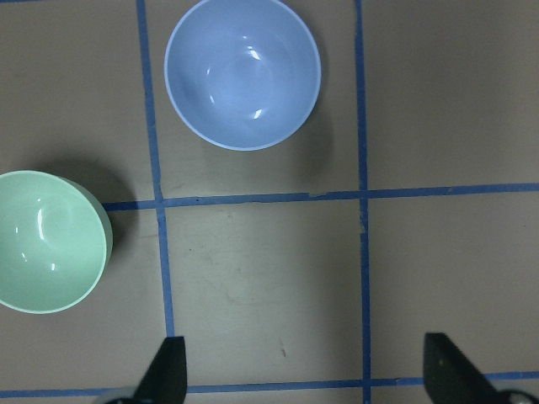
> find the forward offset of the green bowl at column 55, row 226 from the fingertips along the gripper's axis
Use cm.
Roughly 29.9 centimetres.
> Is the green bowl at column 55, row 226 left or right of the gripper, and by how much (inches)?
Best guess: 10.6 inches to the left.
